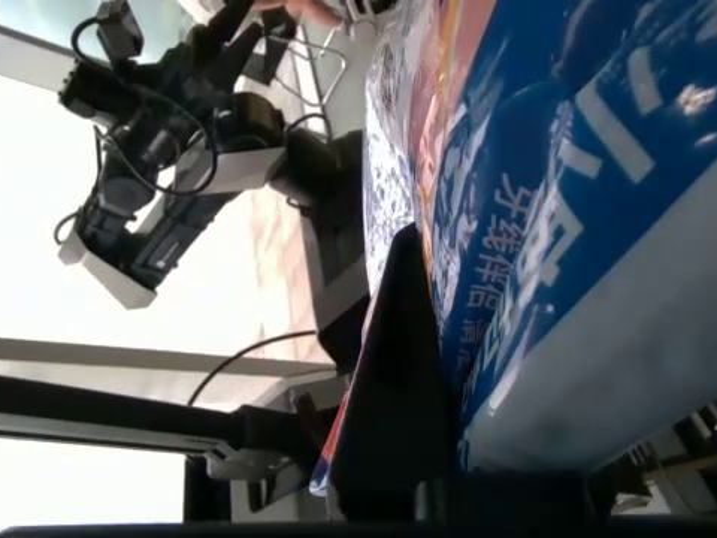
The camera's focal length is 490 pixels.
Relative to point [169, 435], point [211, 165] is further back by 167 mm.
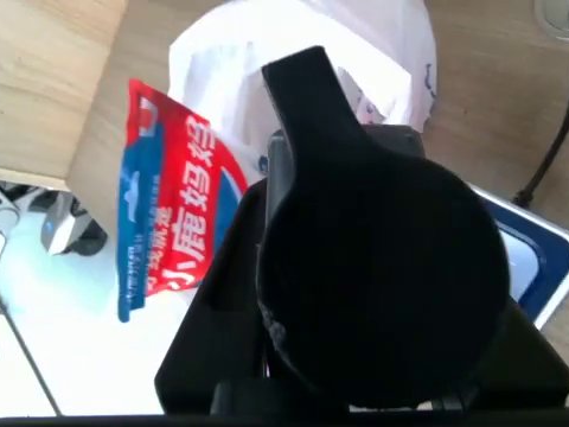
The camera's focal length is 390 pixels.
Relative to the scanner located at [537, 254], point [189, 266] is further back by 114 mm.
